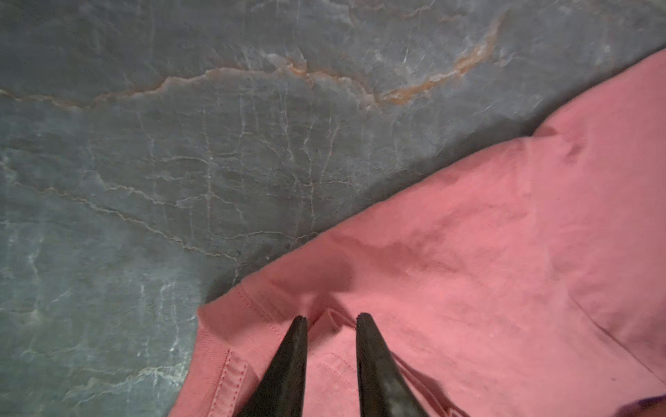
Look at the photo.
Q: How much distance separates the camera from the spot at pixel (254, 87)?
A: Approximately 10.6 centimeters.
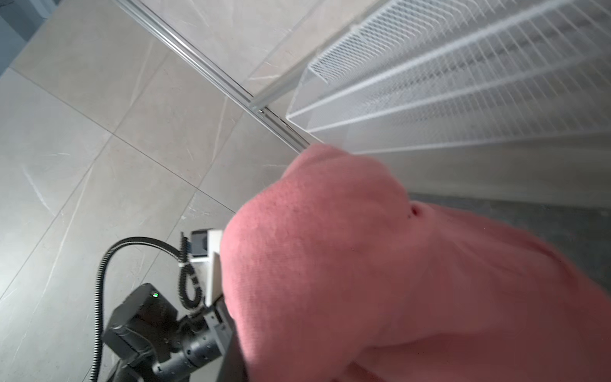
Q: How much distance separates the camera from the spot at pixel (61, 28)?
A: Approximately 50.8 centimeters.
